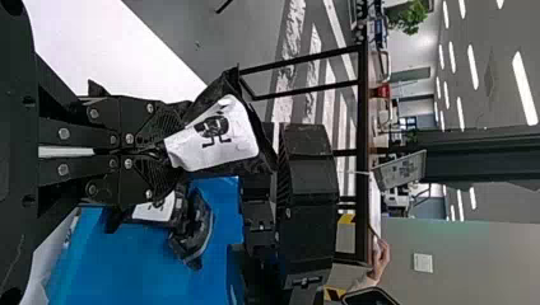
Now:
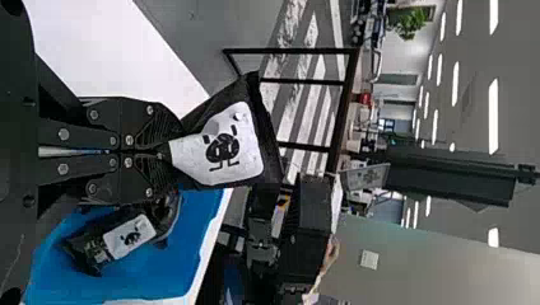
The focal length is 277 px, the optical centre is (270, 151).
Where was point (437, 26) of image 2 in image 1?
[440, 14]
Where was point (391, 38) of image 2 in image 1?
[395, 36]
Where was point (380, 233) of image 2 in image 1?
[427, 232]
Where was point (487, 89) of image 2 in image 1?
[510, 64]
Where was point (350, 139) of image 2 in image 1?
[376, 135]
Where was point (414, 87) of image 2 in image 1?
[429, 79]
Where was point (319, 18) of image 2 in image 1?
[319, 29]
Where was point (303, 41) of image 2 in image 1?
[308, 53]
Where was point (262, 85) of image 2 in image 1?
[276, 102]
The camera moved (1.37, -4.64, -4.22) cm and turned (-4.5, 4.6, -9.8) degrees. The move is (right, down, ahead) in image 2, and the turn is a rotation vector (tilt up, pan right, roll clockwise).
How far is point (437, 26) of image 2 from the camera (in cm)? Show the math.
Same point in image 1: (440, 14)
Lens distortion: small
Without the rotation = (440, 14) rotated by (4.5, -4.6, 9.8) degrees = (438, 23)
Disparity in y = 23 - 26 = -3 px, too small to triangulate
Depth by eye ≈ 796.8 cm
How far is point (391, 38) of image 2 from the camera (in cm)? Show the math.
Same point in image 1: (395, 36)
Lens distortion: small
Without the rotation = (395, 36) rotated by (4.5, -4.6, 9.8) degrees = (392, 36)
Disparity in y = 36 - 38 = -2 px, too small to triangulate
Depth by eye ≈ 853.8 cm
